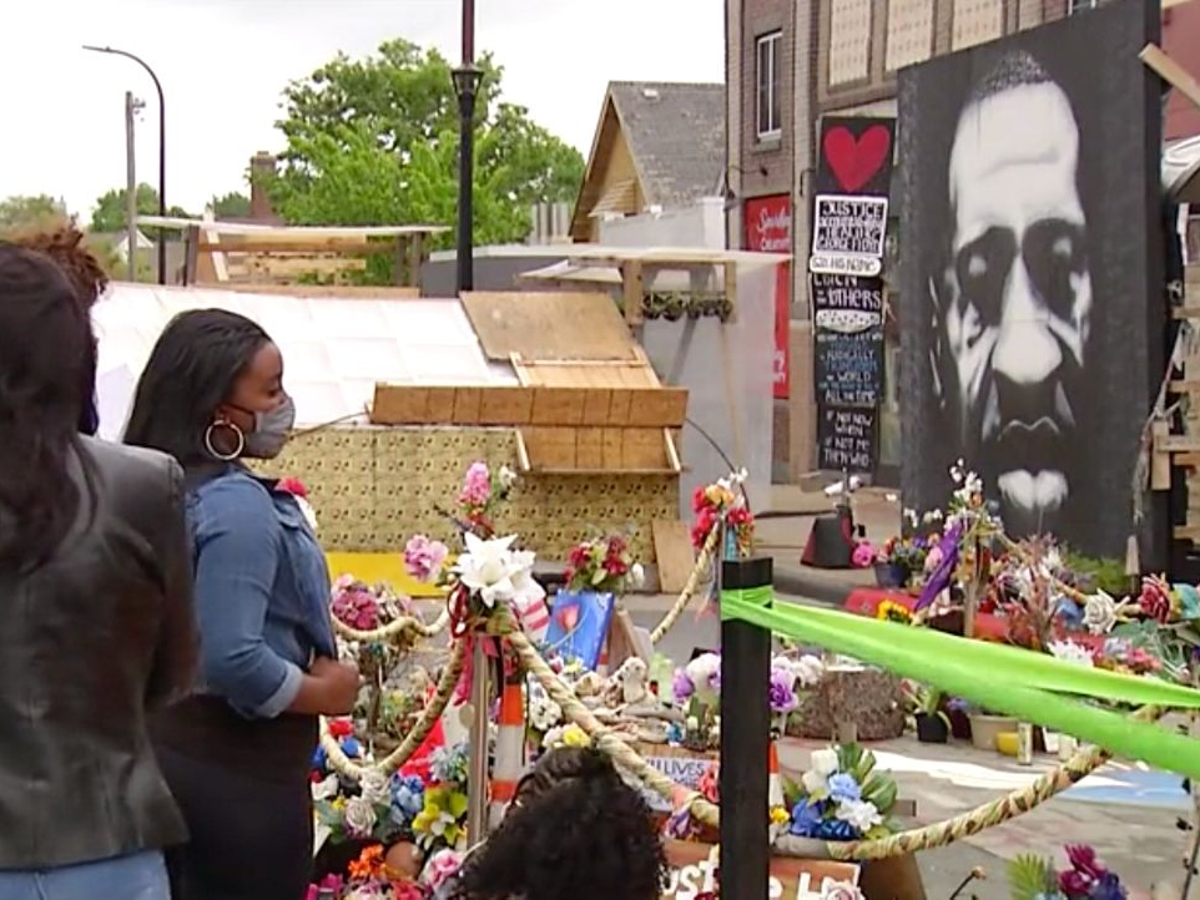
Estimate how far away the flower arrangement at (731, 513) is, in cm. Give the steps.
Endpoints: (731, 472), (731, 558)
Actual size: about 32.8 cm
Size in the image = 558 - 472 = 86 px
Focal length: about 1970 px
Distance = focal length * actual size / size in the image = 1970 * 32.8 / 86 = 751.3 cm
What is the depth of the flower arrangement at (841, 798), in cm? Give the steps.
Endpoints: (786, 790), (897, 790)
Actual size: about 26.0 cm
Size in the image = 897 - 786 = 111 px
Distance = focal length * actual size / size in the image = 1970 * 26.0 / 111 = 461.4 cm
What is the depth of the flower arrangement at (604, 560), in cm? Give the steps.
Endpoints: (565, 572), (644, 572)
Actual size: about 32.5 cm
Size in the image = 644 - 565 = 79 px
Distance = focal length * actual size / size in the image = 1970 * 32.5 / 79 = 810.4 cm
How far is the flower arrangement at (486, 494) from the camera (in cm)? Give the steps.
Endpoints: (504, 464), (473, 533)
Actual size: about 31.5 cm
Size in the image = sqrt((504 - 473)^2 + (533 - 464)^2) = 76 px
Distance = focal length * actual size / size in the image = 1970 * 31.5 / 76 = 816.5 cm
